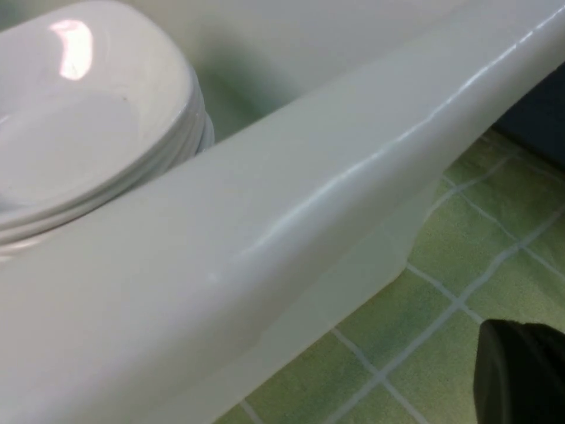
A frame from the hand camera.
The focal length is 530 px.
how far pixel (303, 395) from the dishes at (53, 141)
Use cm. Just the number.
16.7

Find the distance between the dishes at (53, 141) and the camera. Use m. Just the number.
0.264

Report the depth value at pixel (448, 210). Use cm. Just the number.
26.9

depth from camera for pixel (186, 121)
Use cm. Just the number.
22.7

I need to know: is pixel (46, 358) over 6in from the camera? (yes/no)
No

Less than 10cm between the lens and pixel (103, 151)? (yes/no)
No

